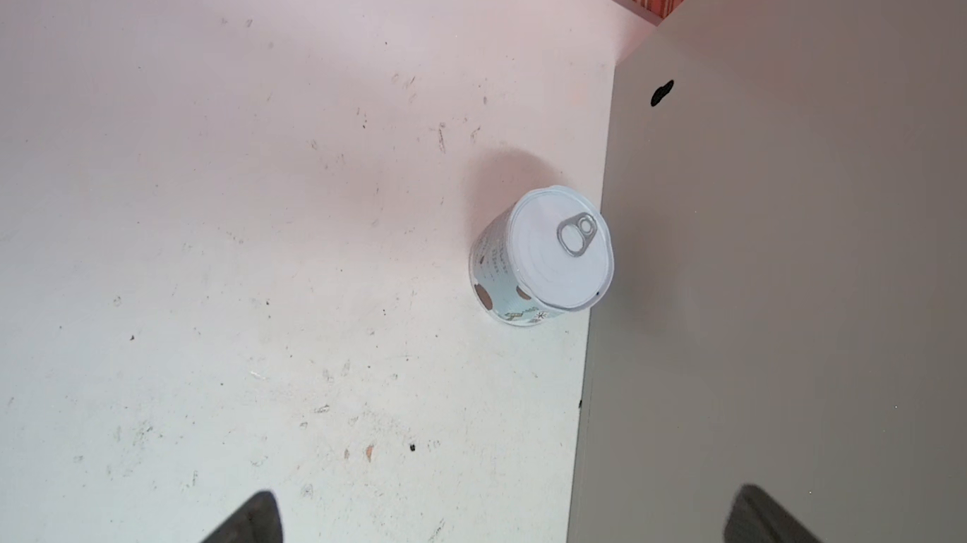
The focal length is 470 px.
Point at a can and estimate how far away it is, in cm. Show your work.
Position in the image: (541, 256)
Edge pixels: (470, 278), (609, 233)
Apparent size = √((609 − 470)² + (278 − 233)²) = 146 px
Physical size ≈ 9.4 cm
Distance from the camera = focal length × physical size ÷ apparent size = 470 × 9.4 ÷ 146 = 30.3 cm
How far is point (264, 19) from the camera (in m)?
0.310
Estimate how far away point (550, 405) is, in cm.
32.4
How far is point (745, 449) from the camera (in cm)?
21.2
